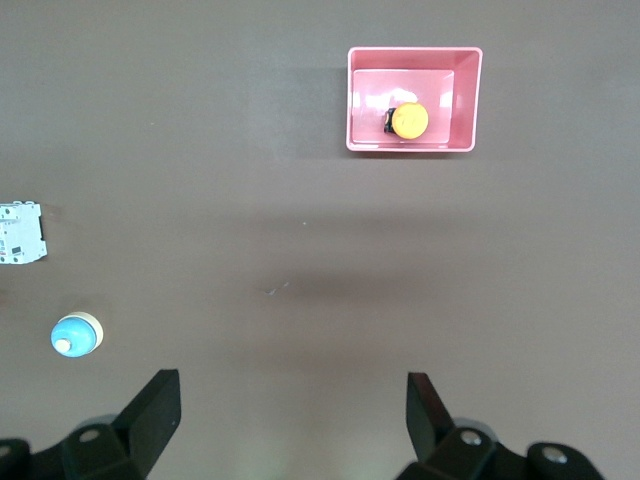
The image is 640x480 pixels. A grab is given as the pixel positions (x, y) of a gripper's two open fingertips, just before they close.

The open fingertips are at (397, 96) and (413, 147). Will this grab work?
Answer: Yes

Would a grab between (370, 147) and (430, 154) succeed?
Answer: No

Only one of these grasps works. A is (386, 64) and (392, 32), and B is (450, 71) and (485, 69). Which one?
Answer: B

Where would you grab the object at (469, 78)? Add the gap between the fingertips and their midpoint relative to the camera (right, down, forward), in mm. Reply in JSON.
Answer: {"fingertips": [[434, 38], [438, 75]], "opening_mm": 40, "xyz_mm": [132, -213, 444]}

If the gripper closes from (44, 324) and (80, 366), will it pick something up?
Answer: No

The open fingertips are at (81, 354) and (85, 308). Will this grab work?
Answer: Yes

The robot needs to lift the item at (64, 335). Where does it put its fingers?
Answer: [[62, 310], [100, 352]]

